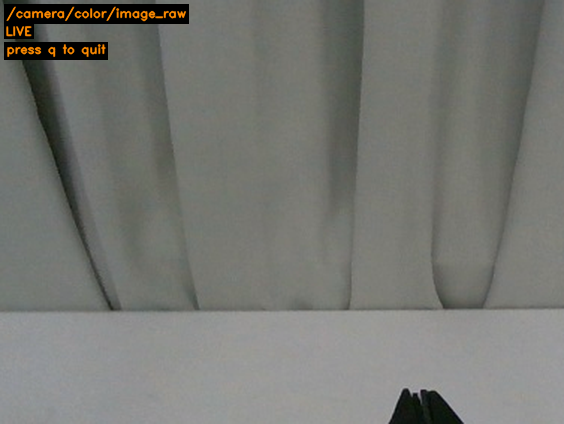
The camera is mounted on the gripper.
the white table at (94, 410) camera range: 479 mm
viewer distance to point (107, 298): 604 mm
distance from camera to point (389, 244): 514 mm
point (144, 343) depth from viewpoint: 550 mm
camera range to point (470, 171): 480 mm
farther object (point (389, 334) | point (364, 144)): point (389, 334)
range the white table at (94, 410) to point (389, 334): 259 mm
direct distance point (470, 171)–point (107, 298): 369 mm
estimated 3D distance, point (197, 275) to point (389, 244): 181 mm
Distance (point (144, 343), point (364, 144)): 271 mm
